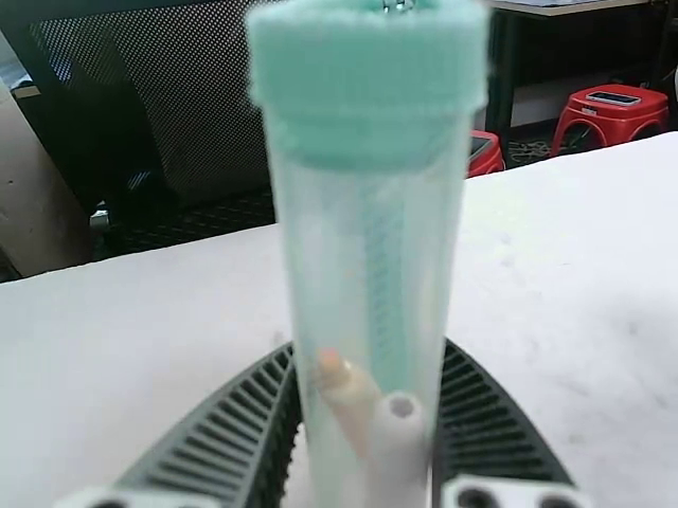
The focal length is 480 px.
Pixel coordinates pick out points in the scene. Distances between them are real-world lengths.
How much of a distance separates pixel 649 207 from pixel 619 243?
76 millimetres

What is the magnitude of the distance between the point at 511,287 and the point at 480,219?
0.355ft

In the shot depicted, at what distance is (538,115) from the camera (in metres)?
2.243

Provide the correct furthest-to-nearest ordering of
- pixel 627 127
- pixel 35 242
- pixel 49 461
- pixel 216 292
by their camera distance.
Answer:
pixel 627 127 > pixel 35 242 > pixel 216 292 > pixel 49 461

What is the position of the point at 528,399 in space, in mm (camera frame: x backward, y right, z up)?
(-282, 110, -83)

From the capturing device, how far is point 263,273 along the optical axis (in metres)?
0.388

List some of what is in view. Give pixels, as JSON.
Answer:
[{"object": "pouch", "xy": [371, 212]}]

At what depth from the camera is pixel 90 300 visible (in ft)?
1.311

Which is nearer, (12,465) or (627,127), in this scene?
(12,465)

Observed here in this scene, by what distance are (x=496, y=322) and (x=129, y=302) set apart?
285mm

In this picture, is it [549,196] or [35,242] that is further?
[35,242]

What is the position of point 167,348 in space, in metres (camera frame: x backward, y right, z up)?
(-0.333, -0.120, -0.063)

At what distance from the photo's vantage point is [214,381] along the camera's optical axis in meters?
0.299

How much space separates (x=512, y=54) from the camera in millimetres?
1897

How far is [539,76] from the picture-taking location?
2.128 m

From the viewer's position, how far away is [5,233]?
1.018m

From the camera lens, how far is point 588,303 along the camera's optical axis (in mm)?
348

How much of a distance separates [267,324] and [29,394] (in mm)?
164
